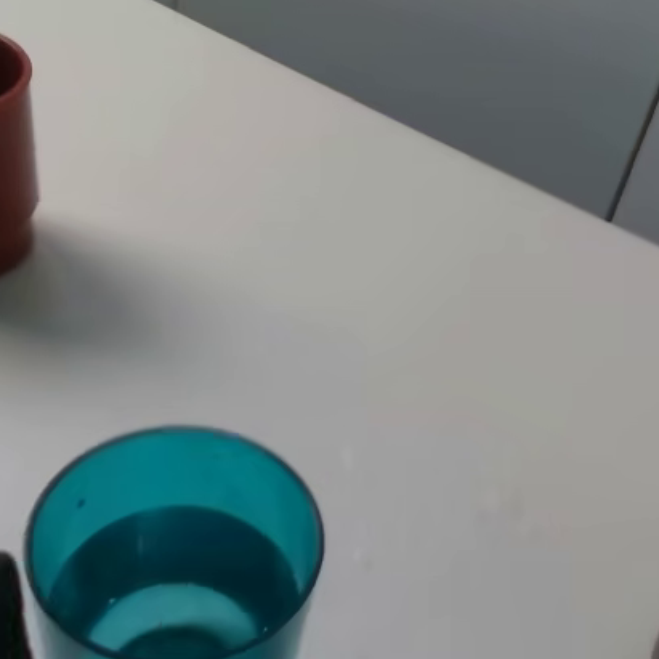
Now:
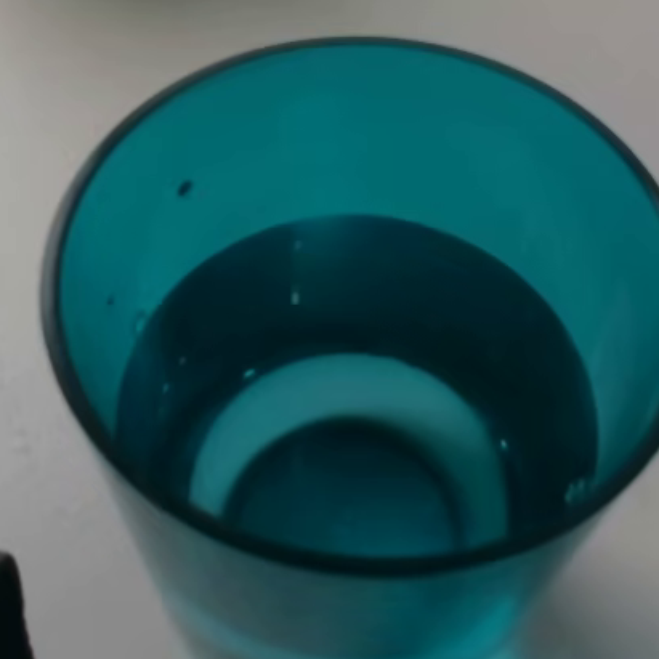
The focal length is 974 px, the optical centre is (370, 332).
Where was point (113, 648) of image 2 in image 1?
out of view
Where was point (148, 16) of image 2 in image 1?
[33, 364]
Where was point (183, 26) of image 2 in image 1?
[58, 369]
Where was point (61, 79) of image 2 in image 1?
out of view
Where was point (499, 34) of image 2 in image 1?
[274, 365]
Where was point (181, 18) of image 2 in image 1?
[57, 364]
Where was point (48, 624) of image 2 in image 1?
out of view
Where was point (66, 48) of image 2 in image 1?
out of view
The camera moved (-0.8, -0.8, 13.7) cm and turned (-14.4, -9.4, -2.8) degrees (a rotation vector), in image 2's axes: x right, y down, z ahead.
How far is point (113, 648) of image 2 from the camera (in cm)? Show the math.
In image 1: out of view, so can't triangulate
Depth: about 18.8 cm
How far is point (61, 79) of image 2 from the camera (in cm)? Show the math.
In image 1: out of view, so can't triangulate
Depth: about 26.0 cm
